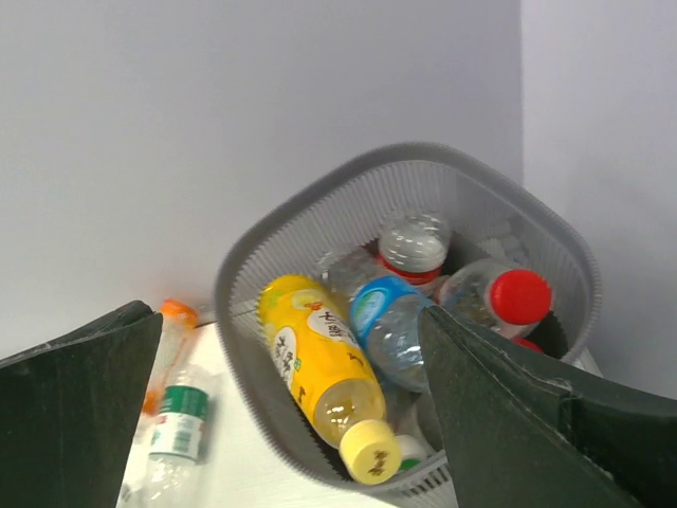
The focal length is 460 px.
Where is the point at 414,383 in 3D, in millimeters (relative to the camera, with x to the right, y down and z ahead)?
(51, 88, 318)

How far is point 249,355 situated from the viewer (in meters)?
0.362

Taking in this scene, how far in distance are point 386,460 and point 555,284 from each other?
190mm

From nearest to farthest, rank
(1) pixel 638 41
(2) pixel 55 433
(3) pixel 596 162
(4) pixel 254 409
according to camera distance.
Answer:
(2) pixel 55 433 < (4) pixel 254 409 < (1) pixel 638 41 < (3) pixel 596 162

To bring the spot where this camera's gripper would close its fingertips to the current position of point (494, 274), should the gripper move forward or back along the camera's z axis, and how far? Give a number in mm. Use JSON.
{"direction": "forward", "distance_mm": 173}

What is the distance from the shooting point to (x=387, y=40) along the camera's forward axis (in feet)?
1.565

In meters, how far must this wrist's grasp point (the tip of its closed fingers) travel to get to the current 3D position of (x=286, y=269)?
0.295

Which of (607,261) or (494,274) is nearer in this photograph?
(494,274)

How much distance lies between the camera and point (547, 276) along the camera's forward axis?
36.0cm

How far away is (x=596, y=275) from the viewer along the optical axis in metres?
0.290

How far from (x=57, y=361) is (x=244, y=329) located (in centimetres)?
29.8

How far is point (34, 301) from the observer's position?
69.4 cm

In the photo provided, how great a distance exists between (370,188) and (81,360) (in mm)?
364

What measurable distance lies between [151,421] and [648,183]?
2.231ft

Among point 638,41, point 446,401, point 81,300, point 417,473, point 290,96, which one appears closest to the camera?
point 446,401

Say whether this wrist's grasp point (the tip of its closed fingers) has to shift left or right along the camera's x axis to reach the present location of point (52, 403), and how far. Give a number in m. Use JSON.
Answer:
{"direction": "left", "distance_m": 0.037}

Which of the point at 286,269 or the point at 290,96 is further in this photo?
the point at 290,96

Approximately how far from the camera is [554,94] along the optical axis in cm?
48.7

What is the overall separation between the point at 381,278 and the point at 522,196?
0.121 metres

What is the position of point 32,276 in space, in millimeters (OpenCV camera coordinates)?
(-468, 35, 653)

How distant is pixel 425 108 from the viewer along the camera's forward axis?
0.544 meters

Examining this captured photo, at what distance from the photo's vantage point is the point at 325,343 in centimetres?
31.1

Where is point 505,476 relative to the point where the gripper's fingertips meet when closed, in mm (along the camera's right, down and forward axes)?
(49, 26, -56)

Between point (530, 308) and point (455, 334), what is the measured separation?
6.72 inches

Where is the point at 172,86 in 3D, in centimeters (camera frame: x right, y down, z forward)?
(-17.9, -18.1, 47.6)

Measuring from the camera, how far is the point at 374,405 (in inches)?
10.87

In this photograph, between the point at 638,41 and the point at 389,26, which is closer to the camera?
the point at 638,41
